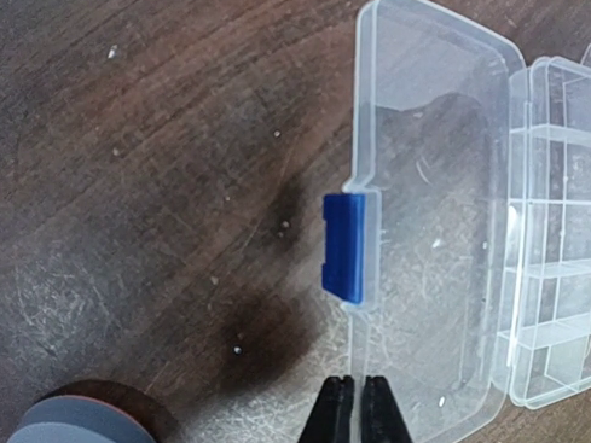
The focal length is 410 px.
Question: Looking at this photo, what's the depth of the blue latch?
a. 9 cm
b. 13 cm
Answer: a.

